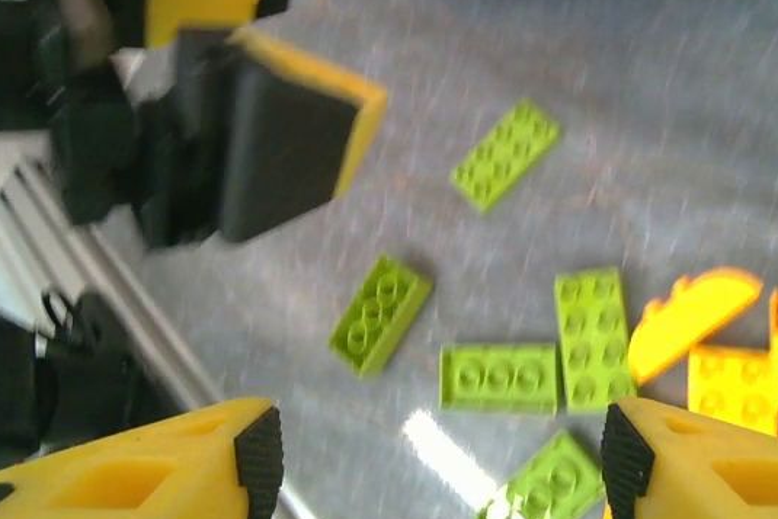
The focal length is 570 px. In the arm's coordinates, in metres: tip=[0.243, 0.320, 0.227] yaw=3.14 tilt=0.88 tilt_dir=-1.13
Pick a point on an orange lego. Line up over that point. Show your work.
Orange lego: at (732, 381)
Where the gripper would land: (643, 404)
Offset right in the image ≈ 0.040 m
Offset up in the image ≈ 0.009 m
Image right, in the arm's axes = (cos(yaw), sin(yaw)) = (cos(3.14), sin(3.14)) = (-1.000, 0.002)
Image up, in the arm's axes = (-sin(yaw), cos(yaw)) = (-0.002, -1.000)
Move = offset right × image right + offset up × image up = 0.040 × (-1.000, 0.002) + 0.009 × (-0.002, -1.000) = (-0.040, -0.009) m
Target = tip + move = (0.243, 0.320) + (-0.040, -0.009) = (0.203, 0.311) m
Length of the move = √((-0.040)² + (-0.009)²) = 0.041 m
Lined up already (within 0.02 m)? 0.041 ≥ 0.02, so no
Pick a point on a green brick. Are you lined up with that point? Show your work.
Green brick: at (393, 294)
Where the gripper would land: (643, 404)
Offset right in the image ≈ -0.131 m
Offset up in the image ≈ 0.061 m
Image right, in the arm's axes = (cos(yaw), sin(yaw)) = (cos(3.14), sin(3.14)) = (-1.000, 0.002)
Image up, in the arm's axes = (-sin(yaw), cos(yaw)) = (-0.002, -1.000)
Move = offset right × image right + offset up × image up = -0.131 × (-1.000, 0.002) + 0.061 × (-0.002, -1.000) = (0.131, -0.061) m
Target = tip + move = (0.243, 0.320) + (0.131, -0.061) = (0.374, 0.259) m
Length of the move = √(0.131² + (-0.061)²) = 0.145 m
Lined up (within 0.02 m)? 0.145 ≥ 0.02, so no
